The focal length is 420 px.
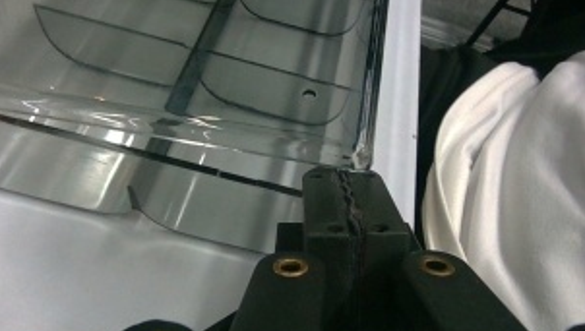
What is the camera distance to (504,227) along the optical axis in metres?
0.211

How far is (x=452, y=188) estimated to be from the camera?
0.782ft

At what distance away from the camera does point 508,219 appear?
0.694ft

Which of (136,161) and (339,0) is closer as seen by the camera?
(136,161)

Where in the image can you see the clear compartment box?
(179, 78)

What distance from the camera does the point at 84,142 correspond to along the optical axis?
0.105 meters

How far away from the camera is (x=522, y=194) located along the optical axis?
215 mm

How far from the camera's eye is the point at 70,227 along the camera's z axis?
0.138m

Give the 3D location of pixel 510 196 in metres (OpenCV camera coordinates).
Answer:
(0.116, 0.017, 0.220)

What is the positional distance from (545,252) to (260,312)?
6.91 inches

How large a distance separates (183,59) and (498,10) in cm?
115.3

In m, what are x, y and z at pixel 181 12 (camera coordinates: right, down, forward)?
(-0.053, -0.073, 0.205)

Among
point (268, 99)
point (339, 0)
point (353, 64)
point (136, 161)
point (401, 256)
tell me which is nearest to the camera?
point (401, 256)

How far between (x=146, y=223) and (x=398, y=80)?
5.25 inches

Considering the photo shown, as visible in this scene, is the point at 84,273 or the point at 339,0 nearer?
the point at 84,273

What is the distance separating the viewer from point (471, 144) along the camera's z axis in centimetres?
26.2

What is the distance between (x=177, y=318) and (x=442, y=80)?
251 millimetres

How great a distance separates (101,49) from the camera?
18.3 centimetres
